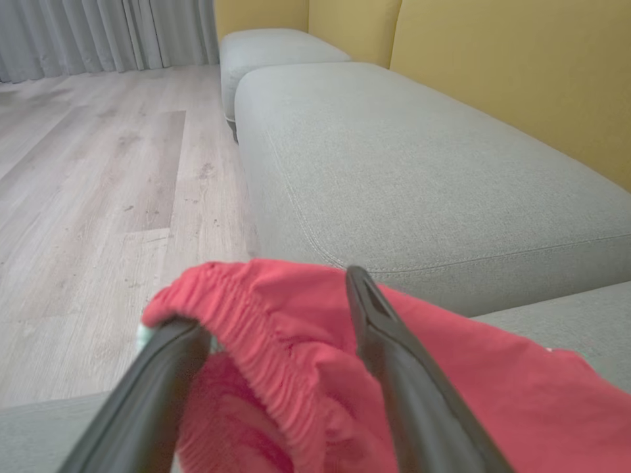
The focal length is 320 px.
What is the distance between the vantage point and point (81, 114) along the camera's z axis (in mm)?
1776

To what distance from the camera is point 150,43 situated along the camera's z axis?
266.4 centimetres

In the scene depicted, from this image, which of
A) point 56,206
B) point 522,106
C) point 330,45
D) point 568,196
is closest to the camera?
point 568,196

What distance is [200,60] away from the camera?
9.465 ft

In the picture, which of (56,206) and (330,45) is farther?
(330,45)

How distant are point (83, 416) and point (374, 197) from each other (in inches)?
15.67

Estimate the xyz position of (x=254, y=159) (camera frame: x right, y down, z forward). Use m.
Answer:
(-0.142, -0.178, 0.747)

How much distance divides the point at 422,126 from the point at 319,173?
0.27 m

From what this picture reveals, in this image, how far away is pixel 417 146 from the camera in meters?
0.57

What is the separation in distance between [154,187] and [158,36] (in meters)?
2.31

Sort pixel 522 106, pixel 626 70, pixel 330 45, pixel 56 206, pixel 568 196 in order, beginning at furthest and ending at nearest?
pixel 330 45 → pixel 56 206 → pixel 522 106 → pixel 626 70 → pixel 568 196

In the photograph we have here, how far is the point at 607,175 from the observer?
2.019ft

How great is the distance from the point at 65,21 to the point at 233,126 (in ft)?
7.51

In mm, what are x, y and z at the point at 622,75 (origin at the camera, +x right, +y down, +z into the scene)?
(522, -274, 583)

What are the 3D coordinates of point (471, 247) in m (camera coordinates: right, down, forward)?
(0.189, 0.014, 0.412)

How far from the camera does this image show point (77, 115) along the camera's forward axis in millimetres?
1755

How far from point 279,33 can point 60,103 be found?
1501 mm

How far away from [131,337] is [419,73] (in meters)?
1.18

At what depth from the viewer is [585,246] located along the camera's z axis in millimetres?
447

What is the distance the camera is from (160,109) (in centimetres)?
187.2

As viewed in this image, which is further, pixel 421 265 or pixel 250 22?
pixel 250 22

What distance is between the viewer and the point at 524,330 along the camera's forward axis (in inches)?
11.45

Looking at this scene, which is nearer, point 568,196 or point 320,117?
point 568,196
